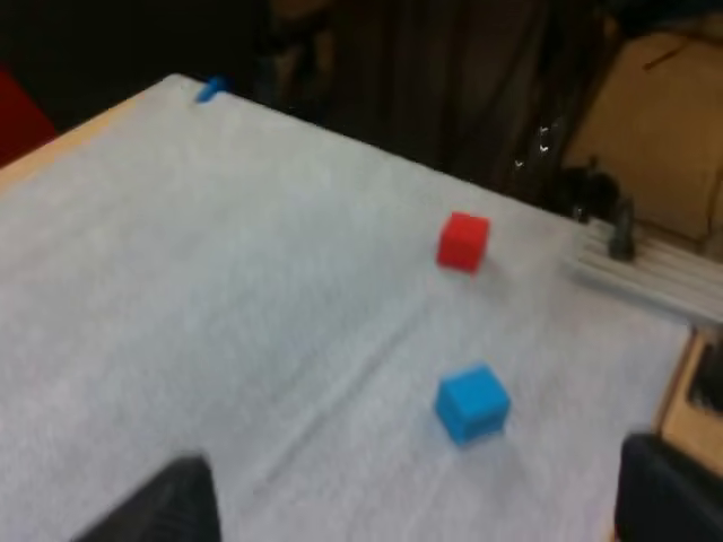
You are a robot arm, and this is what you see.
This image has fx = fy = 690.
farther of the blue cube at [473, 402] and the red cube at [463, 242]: The red cube.
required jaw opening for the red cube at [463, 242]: 4.3 cm.
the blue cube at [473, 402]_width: 5.6 cm.
